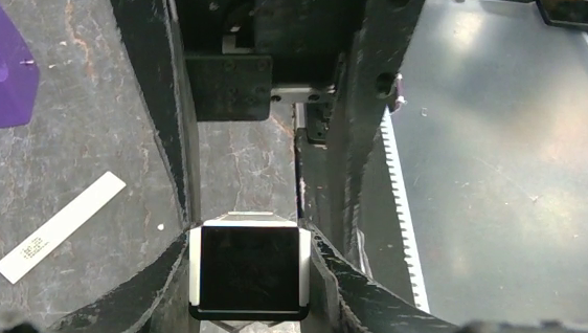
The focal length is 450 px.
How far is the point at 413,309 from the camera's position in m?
0.082

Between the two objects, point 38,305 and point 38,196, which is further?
point 38,196

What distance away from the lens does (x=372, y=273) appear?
485 millimetres

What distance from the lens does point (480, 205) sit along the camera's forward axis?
0.568 metres

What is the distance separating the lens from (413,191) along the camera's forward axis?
562 mm

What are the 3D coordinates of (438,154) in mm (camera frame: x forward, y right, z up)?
(603, 187, 15)

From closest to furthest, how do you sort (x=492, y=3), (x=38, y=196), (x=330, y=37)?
(x=330, y=37)
(x=38, y=196)
(x=492, y=3)

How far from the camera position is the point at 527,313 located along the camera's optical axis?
49.4 cm

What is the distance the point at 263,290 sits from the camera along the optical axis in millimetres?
107

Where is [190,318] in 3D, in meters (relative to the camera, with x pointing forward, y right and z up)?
(0.110, -0.026, -0.038)

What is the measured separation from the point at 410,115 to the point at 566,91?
10.85 inches

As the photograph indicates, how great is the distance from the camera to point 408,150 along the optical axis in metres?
0.599

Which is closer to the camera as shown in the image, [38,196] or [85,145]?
[38,196]

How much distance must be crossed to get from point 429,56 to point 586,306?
1.309 ft

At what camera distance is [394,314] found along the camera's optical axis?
0.078 m

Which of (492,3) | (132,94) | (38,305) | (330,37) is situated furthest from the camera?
(492,3)

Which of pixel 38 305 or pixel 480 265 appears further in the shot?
pixel 480 265

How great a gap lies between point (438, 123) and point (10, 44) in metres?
0.551

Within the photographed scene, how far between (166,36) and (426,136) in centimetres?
51.0

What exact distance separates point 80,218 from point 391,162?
1.231 feet

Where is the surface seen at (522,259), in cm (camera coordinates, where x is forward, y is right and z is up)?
(53.3, 26.0, -10.6)

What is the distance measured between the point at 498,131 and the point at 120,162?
19.91 inches

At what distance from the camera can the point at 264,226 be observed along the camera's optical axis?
10.9 centimetres
